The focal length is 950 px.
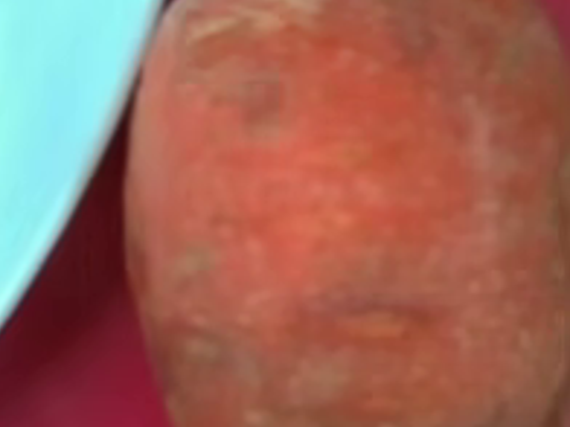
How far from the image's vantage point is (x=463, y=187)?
0.217 ft

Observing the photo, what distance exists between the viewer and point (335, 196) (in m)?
0.066

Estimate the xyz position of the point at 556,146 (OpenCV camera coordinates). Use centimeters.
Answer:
(2.1, -0.5, 7.1)

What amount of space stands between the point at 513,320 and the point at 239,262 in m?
0.021

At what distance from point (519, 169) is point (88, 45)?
0.036m

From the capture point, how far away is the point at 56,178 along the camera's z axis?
0.077 meters

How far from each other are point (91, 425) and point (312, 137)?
0.167 ft

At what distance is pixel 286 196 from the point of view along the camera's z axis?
0.217ft

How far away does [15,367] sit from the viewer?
0.100 metres

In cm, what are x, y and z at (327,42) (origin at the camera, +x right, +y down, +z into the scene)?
(0.3, -1.2, 6.6)

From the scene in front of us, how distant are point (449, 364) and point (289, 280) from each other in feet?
0.044

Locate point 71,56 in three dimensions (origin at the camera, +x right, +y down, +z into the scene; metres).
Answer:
(-0.017, -0.013, 0.080)

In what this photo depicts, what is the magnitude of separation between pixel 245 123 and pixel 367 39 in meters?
0.010

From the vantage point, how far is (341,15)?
6.7 centimetres

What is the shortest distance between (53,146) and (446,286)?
34 millimetres

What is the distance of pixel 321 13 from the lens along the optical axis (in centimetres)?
6.7

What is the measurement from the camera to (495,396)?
7.0cm

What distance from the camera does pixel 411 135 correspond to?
0.065 meters
